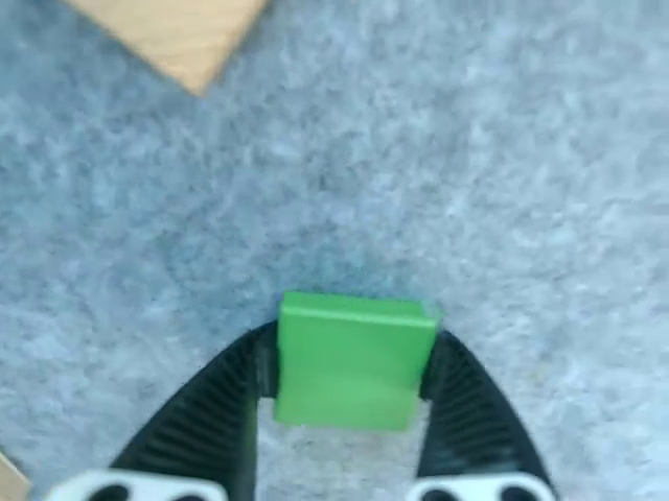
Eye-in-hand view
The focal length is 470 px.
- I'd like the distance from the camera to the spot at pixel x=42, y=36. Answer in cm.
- 7.9 centimetres
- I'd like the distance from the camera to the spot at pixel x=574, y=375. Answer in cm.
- 11.8 centimetres
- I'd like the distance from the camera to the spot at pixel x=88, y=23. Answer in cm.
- 7.8 centimetres
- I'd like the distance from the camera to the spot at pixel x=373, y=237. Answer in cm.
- 9.8 centimetres
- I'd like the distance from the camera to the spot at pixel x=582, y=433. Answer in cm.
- 12.8 centimetres
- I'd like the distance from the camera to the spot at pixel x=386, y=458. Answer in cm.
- 13.8 centimetres
